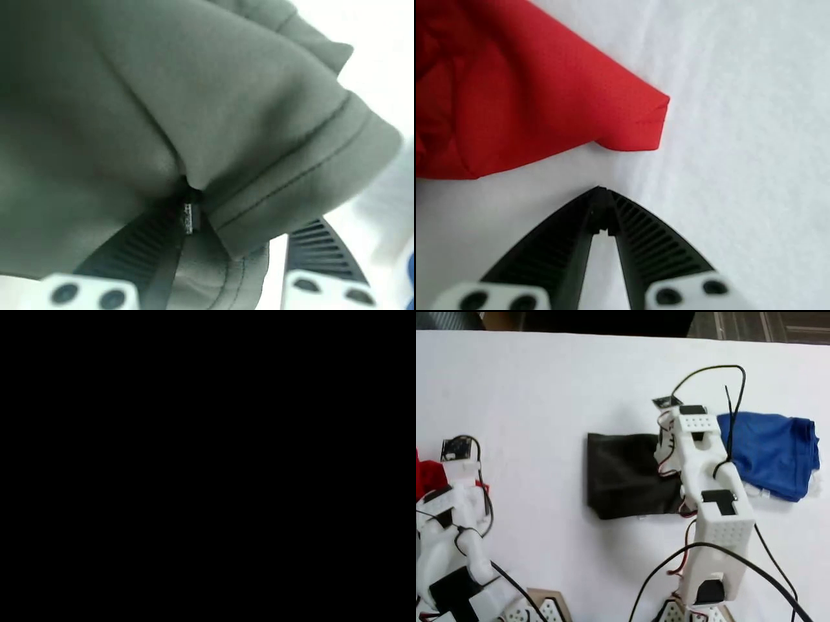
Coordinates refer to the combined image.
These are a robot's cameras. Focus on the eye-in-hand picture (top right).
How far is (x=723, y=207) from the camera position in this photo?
12.7 cm

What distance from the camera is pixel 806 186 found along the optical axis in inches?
4.83

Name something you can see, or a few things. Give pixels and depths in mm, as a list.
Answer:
- red shirt (513, 97): 118 mm

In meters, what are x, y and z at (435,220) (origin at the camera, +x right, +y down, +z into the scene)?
(-0.093, 0.032, 0.144)

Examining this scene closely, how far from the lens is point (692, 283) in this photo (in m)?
0.08

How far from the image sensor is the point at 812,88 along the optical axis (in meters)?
0.12

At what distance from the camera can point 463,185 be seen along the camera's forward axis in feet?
0.46

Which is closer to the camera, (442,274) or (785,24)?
(785,24)

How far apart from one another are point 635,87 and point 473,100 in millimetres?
66

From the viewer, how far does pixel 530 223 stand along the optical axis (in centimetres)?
14.2

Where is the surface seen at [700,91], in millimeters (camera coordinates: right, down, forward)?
(31, -26, 119)

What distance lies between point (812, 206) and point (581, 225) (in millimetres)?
97

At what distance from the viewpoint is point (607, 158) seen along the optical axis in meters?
0.13

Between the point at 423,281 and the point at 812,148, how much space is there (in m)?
0.20

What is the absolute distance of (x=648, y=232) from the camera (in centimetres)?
10.1
